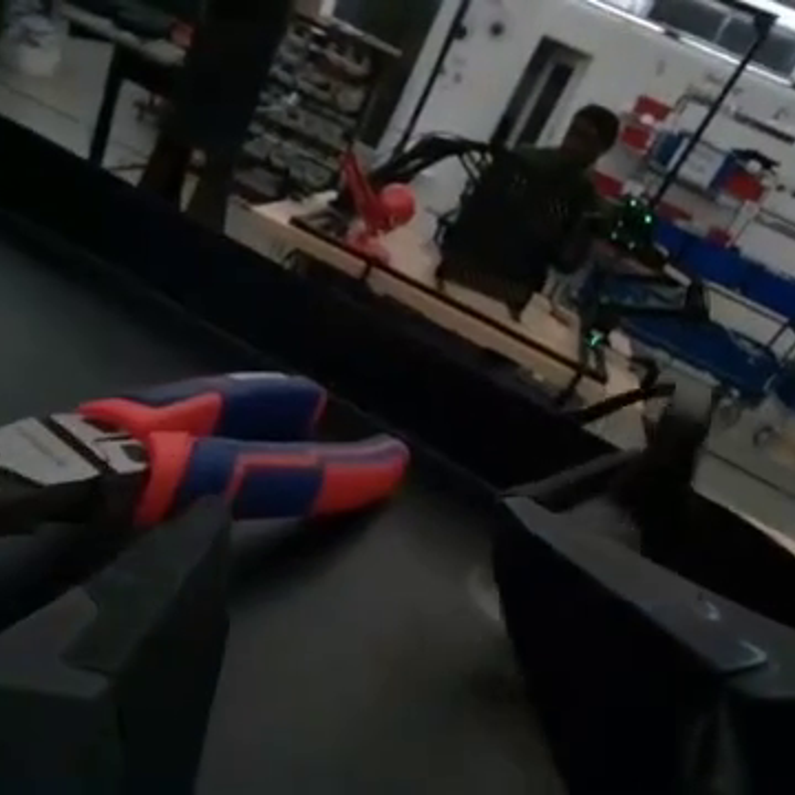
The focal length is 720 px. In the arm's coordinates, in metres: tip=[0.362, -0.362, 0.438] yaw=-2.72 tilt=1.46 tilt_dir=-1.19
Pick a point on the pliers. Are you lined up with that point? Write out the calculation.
Pliers: pixel (144, 469)
Spot straight below the gripper: (244, 758)
Error right in the image: about -0.034 m
Error up in the image: about 0.035 m
Image right, in the arm's axes = (cos(yaw), sin(yaw)) = (cos(-2.72), sin(-2.72)) = (-0.912, -0.409)
Image up, in the arm's axes = (-sin(yaw), cos(yaw)) = (0.409, -0.912)
Move = error right * image right + error up * image up = -0.034 * (-0.912, -0.409) + 0.035 * (0.409, -0.912) = (0.045, -0.018) m
Target = tip + move = (0.362, -0.362) + (0.045, -0.018) = (0.407, -0.380) m
Length of the move = sqrt(0.045^2 + (-0.018)^2) = 0.048 m
Lined up (within 0.02 m)? 0.048 >= 0.02, so no
